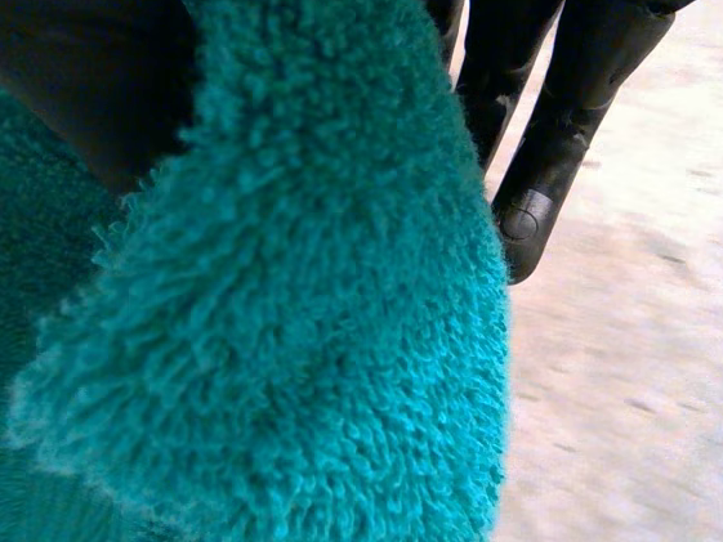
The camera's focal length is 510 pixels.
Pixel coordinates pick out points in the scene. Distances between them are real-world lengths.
### What's the distance between the spot at column 549, row 273 and the spot at column 706, row 504?
23.1 centimetres

### Along the viewing direction, how far away is the spot at column 706, row 504?
42.2 centimetres

### Tell me how far into the scene the spot at column 549, row 273 sits, measured from the camera.
50.5 centimetres

### the depth at the spot at column 647, row 519?
42.5 centimetres

### please estimate depth for the spot at column 641, row 310
48.0 centimetres

### Is the separation between the spot at column 612, row 265 and the camera under 30 centimetres?
no

### Estimate the camera's range to the spot at column 531, row 451.
45.5 centimetres

### distance camera the spot at column 669, row 419
44.7 centimetres

